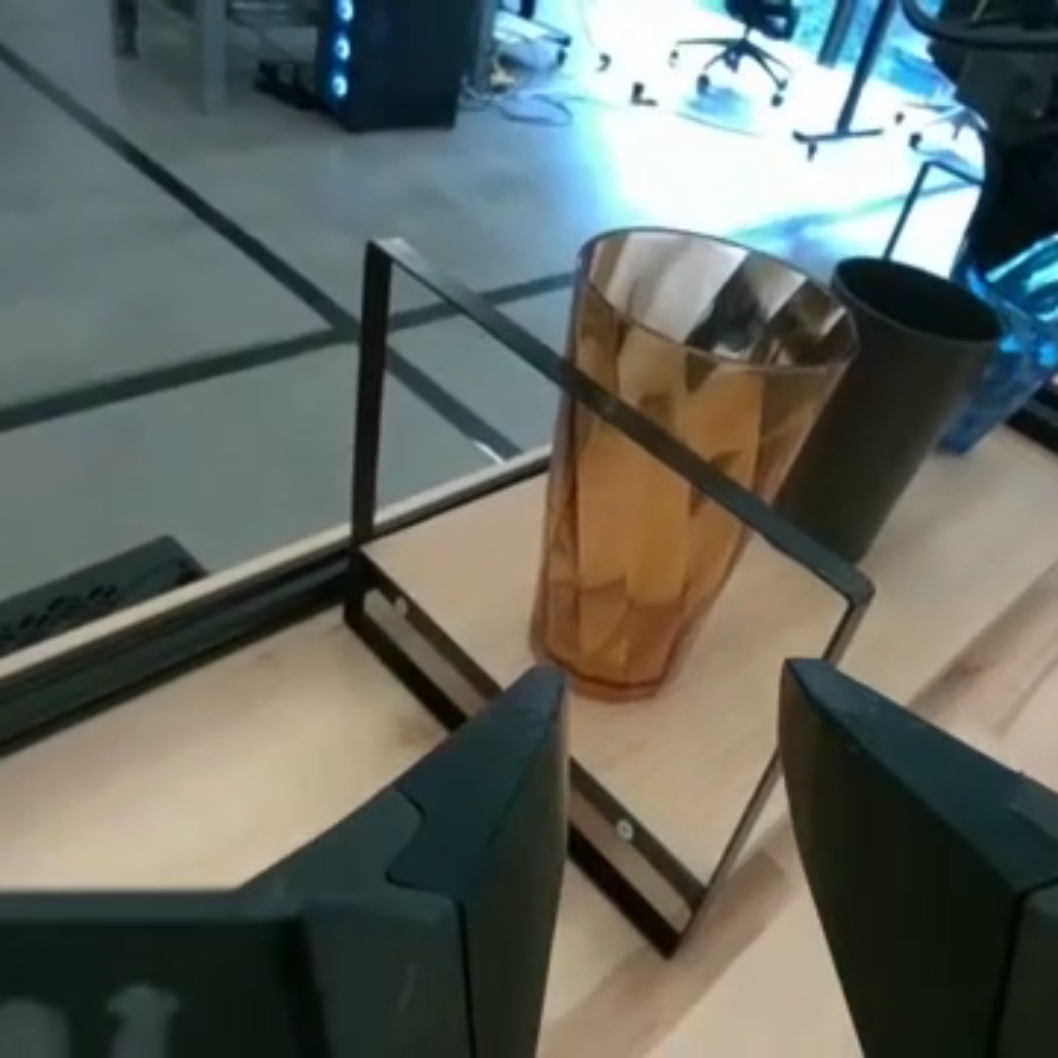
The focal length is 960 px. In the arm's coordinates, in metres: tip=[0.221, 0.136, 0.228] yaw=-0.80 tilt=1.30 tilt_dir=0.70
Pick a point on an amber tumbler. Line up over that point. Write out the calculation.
Amber tumbler: at (636, 542)
Spot straight below the gripper: below the image
Offset right in the image: about 0.032 m
Offset up in the image: about 0.172 m
Image right, in the arm's axes = (cos(yaw), sin(yaw)) = (cos(-0.80), sin(-0.80)) = (0.697, -0.717)
Image up, in the arm's axes = (-sin(yaw), cos(yaw)) = (0.717, 0.697)
Move = offset right * image right + offset up * image up = 0.032 * (0.697, -0.717) + 0.172 * (0.717, 0.697) = (0.146, 0.097) m
Goal = tip + move = (0.221, 0.136) + (0.146, 0.097) = (0.367, 0.233) m
Distance to move = sqrt(0.146^2 + 0.097^2) = 0.175 m
Lined up before moving (within 0.02 m)? 0.175 >= 0.02, so no
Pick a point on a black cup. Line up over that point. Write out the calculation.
Black cup: at (897, 383)
Spot straight below the gripper: below the image
Offset right in the image: about 0.142 m
Offset up in the image: about 0.282 m
Image right, in the arm's axes = (cos(yaw), sin(yaw)) = (cos(-0.80), sin(-0.80)) = (0.697, -0.717)
Image up, in the arm's axes = (-sin(yaw), cos(yaw)) = (0.717, 0.697)
Move = offset right * image right + offset up * image up = 0.142 * (0.697, -0.717) + 0.282 * (0.717, 0.697) = (0.301, 0.095) m
Goal = tip + move = (0.221, 0.136) + (0.301, 0.095) = (0.522, 0.231) m
Distance to move = sqrt(0.301^2 + 0.095^2) = 0.316 m
Lined up before moving (within 0.02 m)? 0.316 >= 0.02, so no
